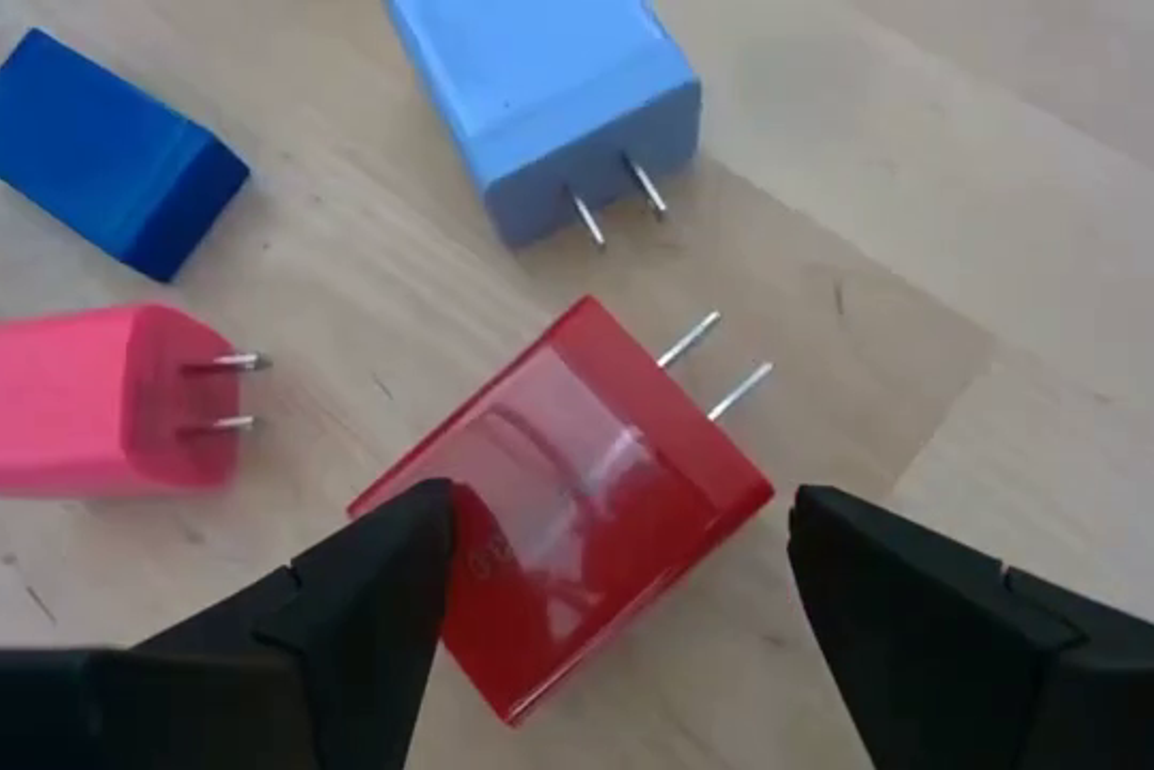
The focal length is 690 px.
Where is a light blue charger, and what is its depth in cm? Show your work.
Pixel: (558, 75)
Edge pixels: (447, 124), (697, 124)
Size in the image = 697 - 447 = 250 px
Actual size ≈ 4.6 cm
Depth = focal length * actual size / size in the image = 690 * 4.6 / 250 = 12.7 cm
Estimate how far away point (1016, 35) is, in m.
0.138
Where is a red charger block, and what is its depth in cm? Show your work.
Pixel: (601, 473)
Edge pixels: (493, 380), (671, 582)
Size in the image = sqrt((671 - 493)^2 + (582 - 380)^2) = 269 px
Actual size ≈ 4.0 cm
Depth = focal length * actual size / size in the image = 690 * 4.0 / 269 = 10.3 cm
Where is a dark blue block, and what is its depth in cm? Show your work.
Pixel: (80, 140)
Edge pixels: (56, 214), (141, 91)
Size in the image = sqrt((141 - 56)^2 + (214 - 91)^2) = 150 px
Actual size ≈ 3.1 cm
Depth = focal length * actual size / size in the image = 690 * 3.1 / 150 = 14.3 cm
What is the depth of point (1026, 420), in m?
0.123
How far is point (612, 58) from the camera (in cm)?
11.8
